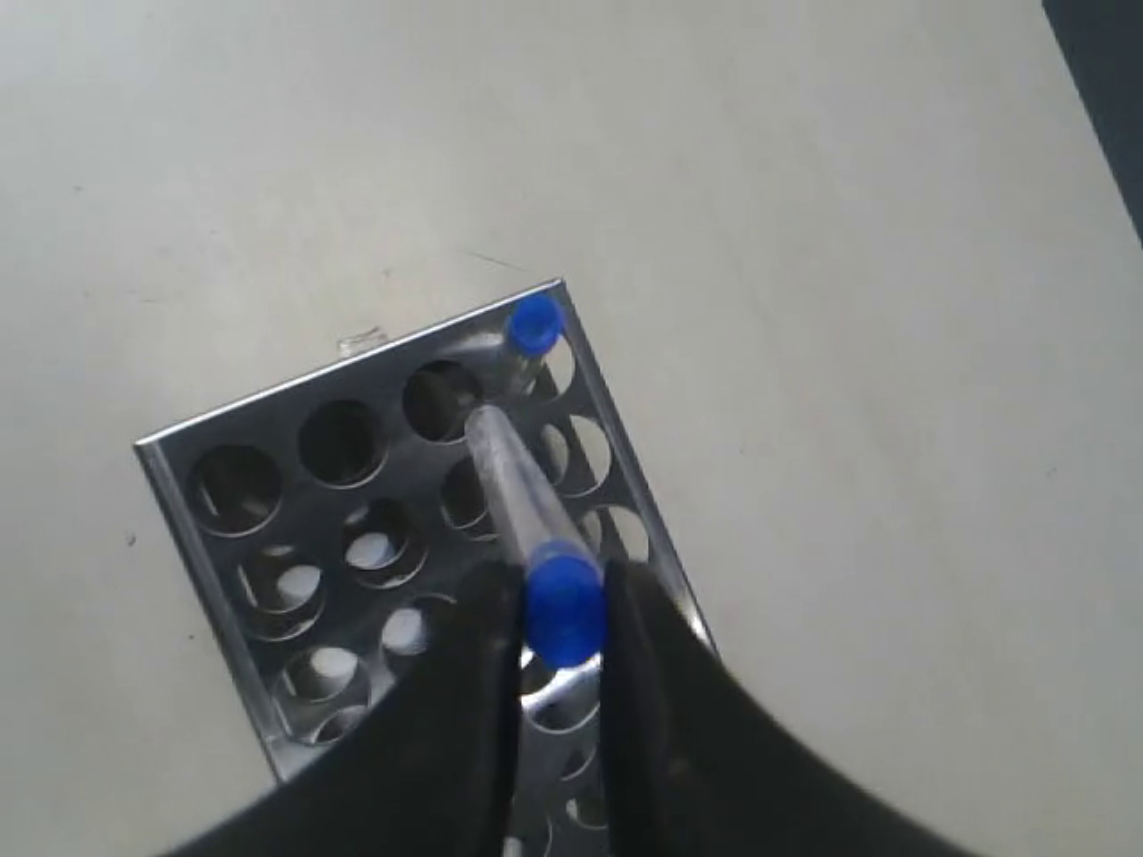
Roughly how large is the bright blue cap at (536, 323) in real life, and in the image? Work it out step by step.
Physical size ≈ 1.4 cm
Opposite edges: (514, 346), (556, 304)
Size in pixels = √((556 - 514)² + (346 - 304)²) = 59 px
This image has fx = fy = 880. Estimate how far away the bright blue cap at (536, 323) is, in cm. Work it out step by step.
Distance from the camera = focal length × physical size / size in pixels = 880 × 1.4 / 59 = 20.9 cm
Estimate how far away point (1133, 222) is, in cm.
40.1
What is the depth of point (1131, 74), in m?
0.60
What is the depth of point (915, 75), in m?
0.38
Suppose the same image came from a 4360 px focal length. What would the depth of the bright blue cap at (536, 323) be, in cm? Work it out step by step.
Distance from the camera = focal length × physical size / size in pixels = 4360 × 1.4 / 59 = 103.5 cm
